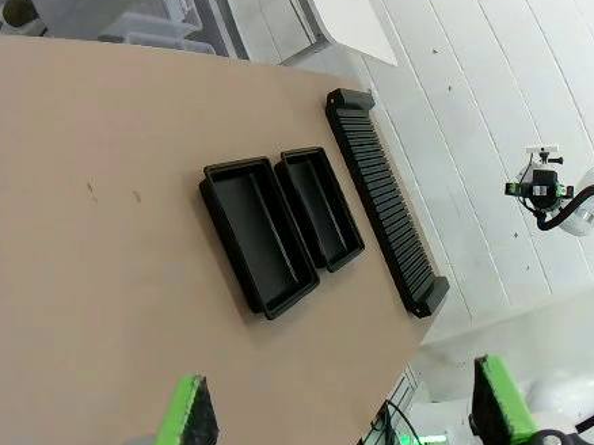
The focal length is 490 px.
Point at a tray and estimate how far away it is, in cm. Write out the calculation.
Position in the image: (242, 194)
Edges: (229, 163), (289, 307)
Size in pixels = √((289 − 229)² + (307 − 163)²) = 156 px
True size ≈ 19.0 cm
Depth = focal length × true size ÷ size in pixels = 490 × 19.0 ÷ 156 = 59.7 cm
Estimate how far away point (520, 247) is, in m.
2.057
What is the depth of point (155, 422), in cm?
38.8
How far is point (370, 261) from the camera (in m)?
0.893
